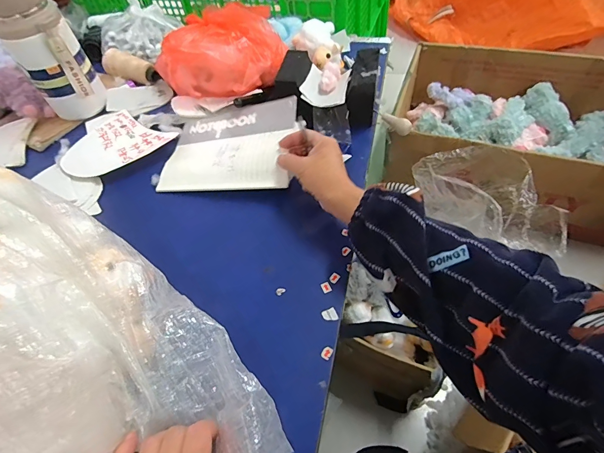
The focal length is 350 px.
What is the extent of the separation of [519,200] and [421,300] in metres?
0.499

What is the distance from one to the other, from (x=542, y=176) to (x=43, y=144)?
1.085 metres

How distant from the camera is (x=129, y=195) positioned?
1.678ft

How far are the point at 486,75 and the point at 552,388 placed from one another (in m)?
1.213

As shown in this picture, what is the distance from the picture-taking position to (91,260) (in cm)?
32.3

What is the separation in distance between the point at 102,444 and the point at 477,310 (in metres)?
0.310

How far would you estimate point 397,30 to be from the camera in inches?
66.41

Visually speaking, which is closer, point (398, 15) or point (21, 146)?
point (21, 146)

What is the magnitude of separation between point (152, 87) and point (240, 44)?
0.208m

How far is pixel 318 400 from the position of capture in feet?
1.106

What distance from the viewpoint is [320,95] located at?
1.822 feet

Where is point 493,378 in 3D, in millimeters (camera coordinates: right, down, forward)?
(160, 127, 295)

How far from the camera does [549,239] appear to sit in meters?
0.636

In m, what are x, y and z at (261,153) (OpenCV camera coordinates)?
(-0.056, -0.101, 0.484)

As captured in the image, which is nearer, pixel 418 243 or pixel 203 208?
pixel 418 243

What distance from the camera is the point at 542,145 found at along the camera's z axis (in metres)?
1.088

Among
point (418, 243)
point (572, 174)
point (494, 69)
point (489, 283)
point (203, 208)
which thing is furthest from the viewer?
point (494, 69)

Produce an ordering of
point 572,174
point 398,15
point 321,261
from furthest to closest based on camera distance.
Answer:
1. point 398,15
2. point 572,174
3. point 321,261

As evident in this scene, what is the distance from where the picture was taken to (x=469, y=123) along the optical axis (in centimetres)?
111.4

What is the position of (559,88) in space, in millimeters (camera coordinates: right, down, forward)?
(822, -441, 1122)

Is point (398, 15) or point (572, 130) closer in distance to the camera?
point (572, 130)

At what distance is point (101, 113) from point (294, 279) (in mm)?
494

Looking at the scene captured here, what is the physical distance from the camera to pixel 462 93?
1150mm
